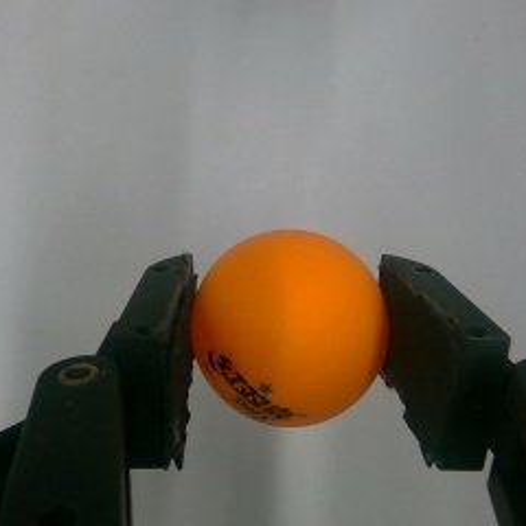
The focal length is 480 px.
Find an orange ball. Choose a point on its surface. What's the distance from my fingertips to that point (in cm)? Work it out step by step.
Where the fingertips would meet: pixel (286, 294), depth: about 11.4 cm
Orange ball: pixel (288, 316), depth: about 7.4 cm
Forward = object depth - fingertip depth = 7.4 - 11.4 = -4.0 cm
Right of the fingertips: about -0.3 cm
Down from the fingertips: about 0.1 cm
Straight-line distance = sqrt(forward^2 + right^2 + down^2) = sqrt((-4.0)^2 + (-0.3)^2 + 0.1^2) = 4.0 cm
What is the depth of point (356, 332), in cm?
7.6
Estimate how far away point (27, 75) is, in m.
0.214
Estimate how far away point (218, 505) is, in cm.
17.2
